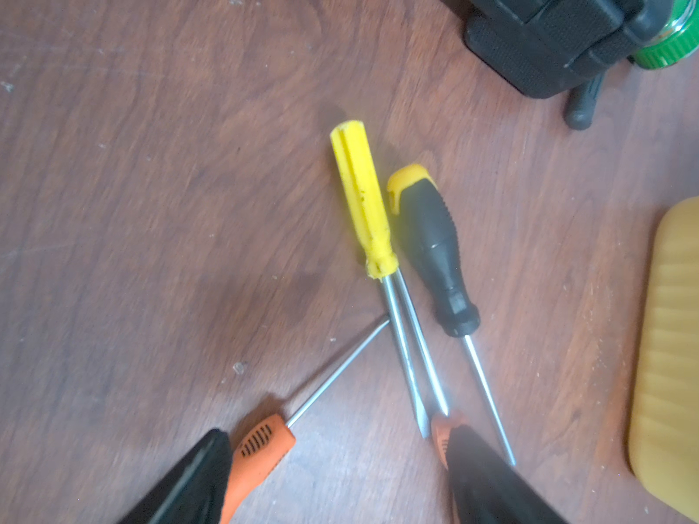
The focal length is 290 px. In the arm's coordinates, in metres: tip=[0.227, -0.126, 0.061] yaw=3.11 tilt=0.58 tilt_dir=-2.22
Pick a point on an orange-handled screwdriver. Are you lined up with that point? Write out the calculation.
Orange-handled screwdriver: pixel (268, 442)
Where the gripper would land: (304, 376)
Error right in the picture ~ -0.019 m
Error up in the picture ~ -0.019 m
Picture right, in the arm's axes = (cos(yaw), sin(yaw)) = (cos(3.11), sin(3.11)) = (-1.000, 0.032)
Picture up, in the arm's axes = (-sin(yaw), cos(yaw)) = (-0.032, -1.000)
Move = error right * picture right + error up * picture up = -0.019 * (-1.000, 0.032) + (-0.019) * (-0.032, -1.000) = (0.020, 0.018) m
New position = tip + move = (0.227, -0.126) + (0.020, 0.018) = (0.247, -0.108) m
Distance to move = sqrt(0.020**2 + 0.018**2) = 0.027 m
Lined up (within 0.02 m)? 0.027 >= 0.02, so no
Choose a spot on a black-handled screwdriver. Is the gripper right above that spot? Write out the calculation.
Black-handled screwdriver: pixel (425, 228)
Where the gripper would land: (304, 376)
Error right in the picture ~ 0.053 m
Error up in the picture ~ 0.068 m
Picture right, in the arm's axes = (cos(yaw), sin(yaw)) = (cos(3.11), sin(3.11)) = (-1.000, 0.032)
Picture up, in the arm's axes = (-sin(yaw), cos(yaw)) = (-0.032, -1.000)
Move = error right * picture right + error up * picture up = 0.053 * (-1.000, 0.032) + 0.068 * (-0.032, -1.000) = (-0.055, -0.066) m
New position = tip + move = (0.227, -0.126) + (-0.055, -0.066) = (0.172, -0.192) m
Distance to move = sqrt((-0.055)**2 + (-0.066)**2) = 0.086 m
Lined up (within 0.02 m)? 0.086 >= 0.02, so no
